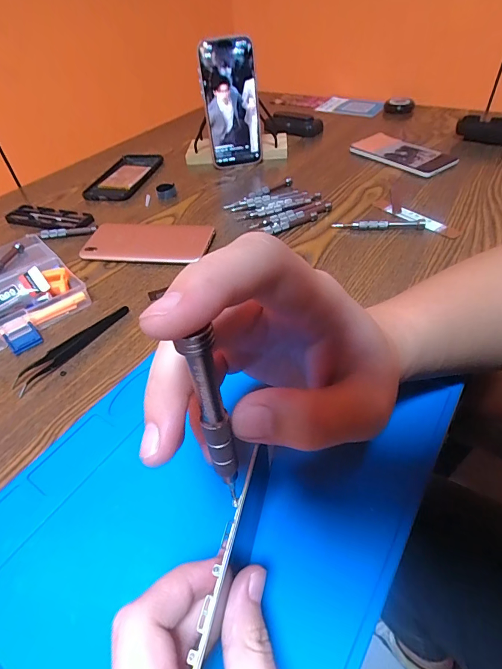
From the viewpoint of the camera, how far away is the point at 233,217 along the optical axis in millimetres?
494

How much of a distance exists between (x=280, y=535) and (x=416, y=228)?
0.371 m

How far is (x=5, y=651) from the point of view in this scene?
19.0 centimetres

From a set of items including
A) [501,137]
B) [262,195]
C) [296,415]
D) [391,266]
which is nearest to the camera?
[296,415]

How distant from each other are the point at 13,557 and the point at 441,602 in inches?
17.23

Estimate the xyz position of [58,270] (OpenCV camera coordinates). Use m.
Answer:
(-0.206, -0.069, 0.400)

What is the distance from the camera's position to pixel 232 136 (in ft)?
1.927

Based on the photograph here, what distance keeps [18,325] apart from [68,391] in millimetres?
97

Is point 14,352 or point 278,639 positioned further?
point 14,352

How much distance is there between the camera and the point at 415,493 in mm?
236

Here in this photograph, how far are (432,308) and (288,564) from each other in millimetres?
173

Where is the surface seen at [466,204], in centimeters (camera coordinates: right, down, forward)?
(27.2, -16.4, 47.0)

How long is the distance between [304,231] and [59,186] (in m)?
0.433

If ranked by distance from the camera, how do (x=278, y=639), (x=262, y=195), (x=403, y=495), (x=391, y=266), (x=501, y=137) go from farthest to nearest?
(x=501, y=137) → (x=262, y=195) → (x=391, y=266) → (x=403, y=495) → (x=278, y=639)

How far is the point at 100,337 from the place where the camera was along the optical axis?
352 millimetres

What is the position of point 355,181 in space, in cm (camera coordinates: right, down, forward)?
(15.2, -22.3, 54.4)

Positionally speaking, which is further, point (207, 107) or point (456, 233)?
point (207, 107)

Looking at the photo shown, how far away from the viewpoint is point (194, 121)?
0.749 metres

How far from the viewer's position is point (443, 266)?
39.2cm

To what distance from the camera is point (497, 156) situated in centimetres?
55.9

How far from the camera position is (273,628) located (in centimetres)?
18.7

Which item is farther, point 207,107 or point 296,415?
point 207,107

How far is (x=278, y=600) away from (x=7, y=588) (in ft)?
0.501
